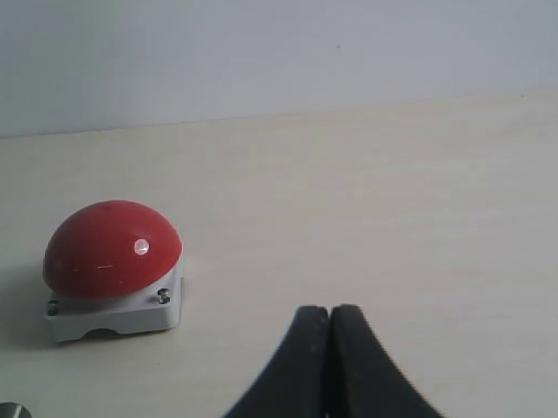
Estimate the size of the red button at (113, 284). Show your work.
Real size ≈ 9.2 cm
Endpoints: (104, 201), (119, 334)
Apparent size = √((119 − 104)² + (334 − 201)²) = 134 px
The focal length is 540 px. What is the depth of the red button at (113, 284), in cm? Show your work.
Distance = focal length × real size / apparent size = 540 × 9.2 / 134 = 37.1 cm
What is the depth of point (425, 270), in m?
0.427
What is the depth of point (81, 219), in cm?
36.7
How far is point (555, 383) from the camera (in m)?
0.335
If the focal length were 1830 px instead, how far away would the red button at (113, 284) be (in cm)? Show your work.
Distance = focal length × real size / apparent size = 1830 × 9.2 / 134 = 125.6 cm
